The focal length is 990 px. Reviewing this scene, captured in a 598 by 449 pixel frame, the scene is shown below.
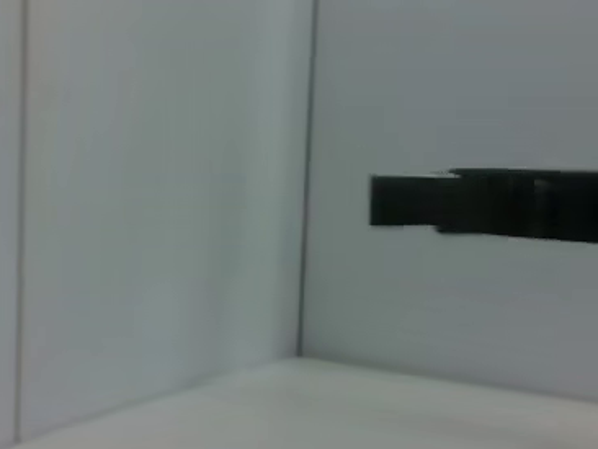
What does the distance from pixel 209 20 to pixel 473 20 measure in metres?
0.239

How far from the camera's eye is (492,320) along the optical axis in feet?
2.907

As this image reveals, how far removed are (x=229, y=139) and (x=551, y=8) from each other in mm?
287

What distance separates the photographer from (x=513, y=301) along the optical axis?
34.55 inches

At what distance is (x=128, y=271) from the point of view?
716 millimetres

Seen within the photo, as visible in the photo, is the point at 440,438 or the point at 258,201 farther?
the point at 258,201

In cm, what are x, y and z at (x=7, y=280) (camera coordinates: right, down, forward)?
(-18.1, 3.4, 60.8)

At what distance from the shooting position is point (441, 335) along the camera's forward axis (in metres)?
0.906

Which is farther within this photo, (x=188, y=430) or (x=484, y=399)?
(x=484, y=399)

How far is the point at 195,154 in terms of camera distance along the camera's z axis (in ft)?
2.568

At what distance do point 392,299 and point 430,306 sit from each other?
0.036 m

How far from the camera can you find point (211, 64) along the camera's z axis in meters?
0.795

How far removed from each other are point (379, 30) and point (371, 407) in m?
0.349

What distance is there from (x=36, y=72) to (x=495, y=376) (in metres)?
0.488

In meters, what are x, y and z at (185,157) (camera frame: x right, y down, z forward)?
(-0.088, -0.052, 0.772)

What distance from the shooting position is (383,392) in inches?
32.94

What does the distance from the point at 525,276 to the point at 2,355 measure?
0.462 m

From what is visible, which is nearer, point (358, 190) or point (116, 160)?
point (116, 160)

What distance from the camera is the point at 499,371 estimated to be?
88.6cm

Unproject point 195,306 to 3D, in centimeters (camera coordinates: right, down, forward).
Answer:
(-8.4, 6.6, 80.0)

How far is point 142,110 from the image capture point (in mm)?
718
